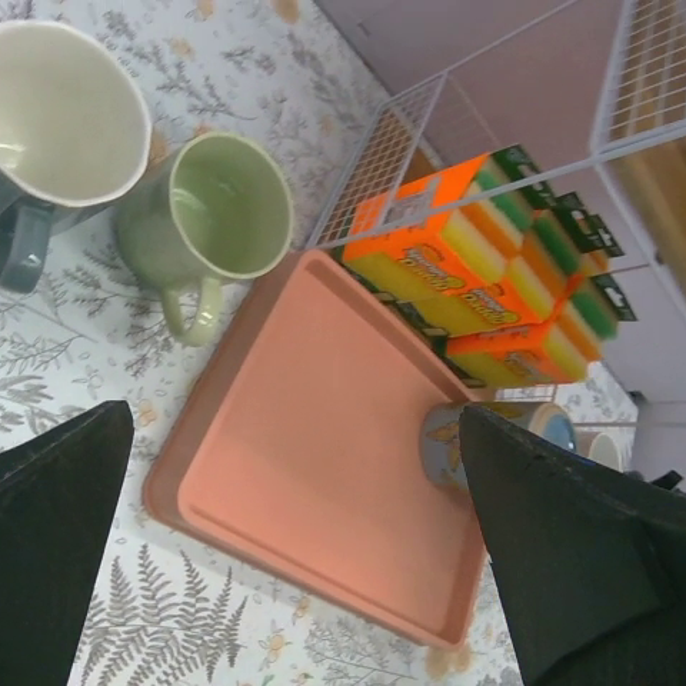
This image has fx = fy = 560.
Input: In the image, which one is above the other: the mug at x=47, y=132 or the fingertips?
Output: The mug at x=47, y=132
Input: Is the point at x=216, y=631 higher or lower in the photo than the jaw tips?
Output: Lower
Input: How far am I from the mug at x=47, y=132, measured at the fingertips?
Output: 247 mm
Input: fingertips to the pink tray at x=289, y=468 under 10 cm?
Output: No
